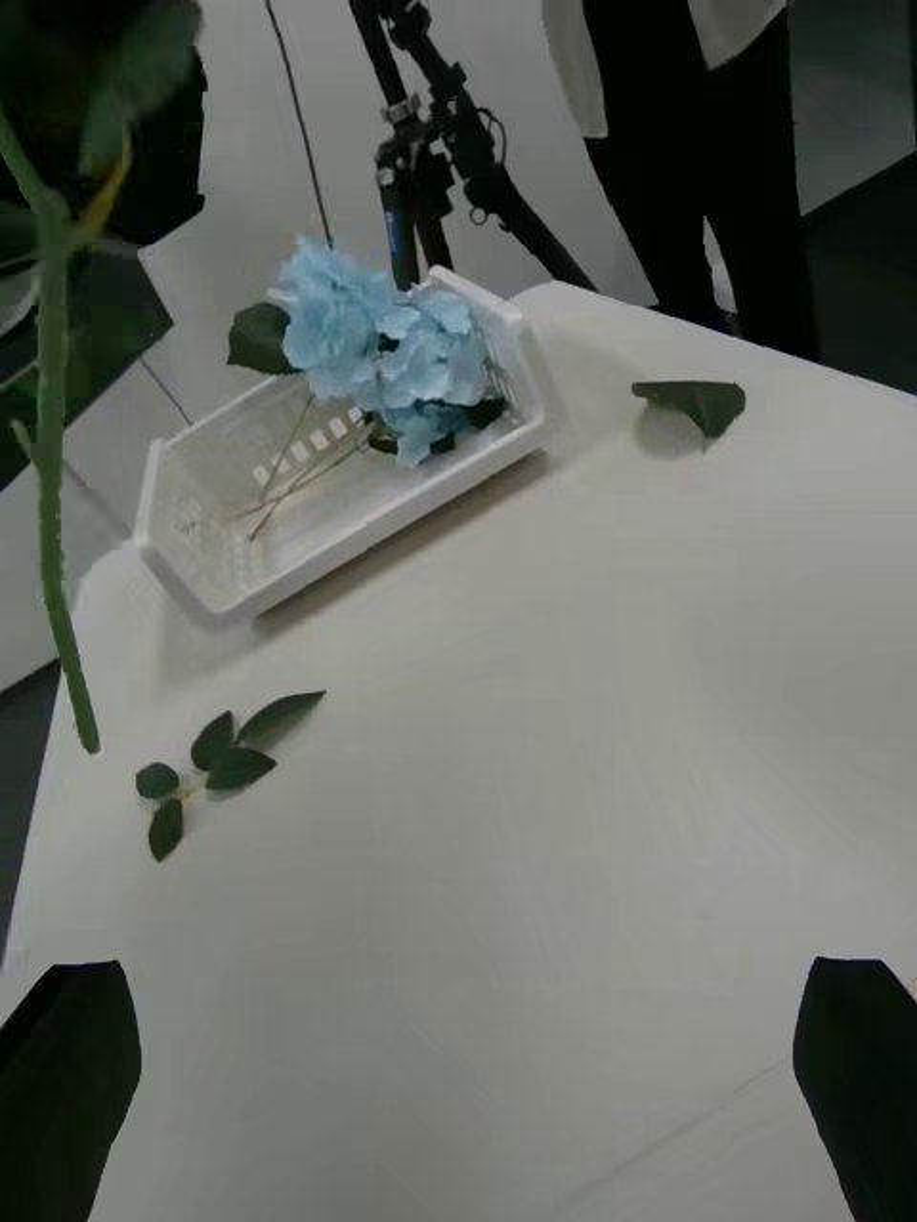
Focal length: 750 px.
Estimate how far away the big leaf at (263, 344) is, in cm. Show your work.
Actual span: about 6.4 cm
Edge pixels: (263, 302), (263, 371)
Span in pixels = 371 - 302 = 69 px
Depth = focal length * actual span / span in pixels = 750 * 6.4 / 69 = 69.6 cm
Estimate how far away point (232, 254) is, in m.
2.022
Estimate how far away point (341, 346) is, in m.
0.647
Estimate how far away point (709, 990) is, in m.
0.298
